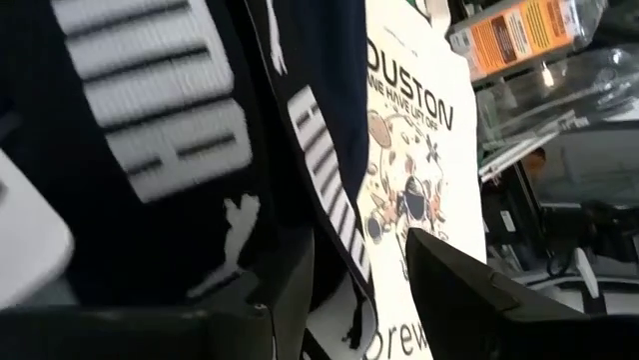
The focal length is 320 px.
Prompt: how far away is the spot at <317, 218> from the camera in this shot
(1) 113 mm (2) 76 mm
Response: (1) 113 mm

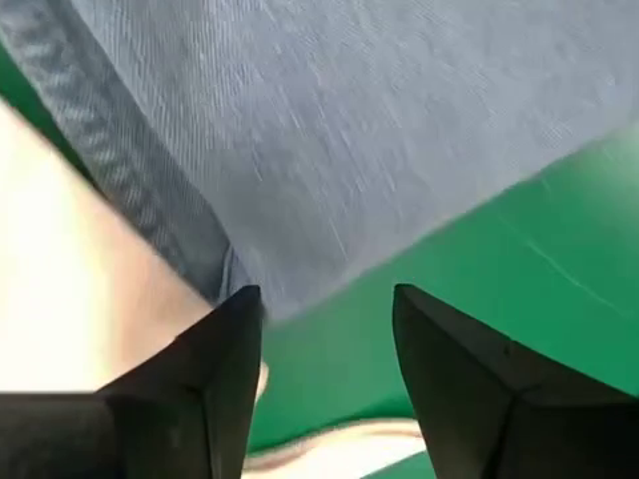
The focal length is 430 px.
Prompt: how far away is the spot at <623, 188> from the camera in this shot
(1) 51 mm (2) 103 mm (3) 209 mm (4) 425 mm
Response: (3) 209 mm

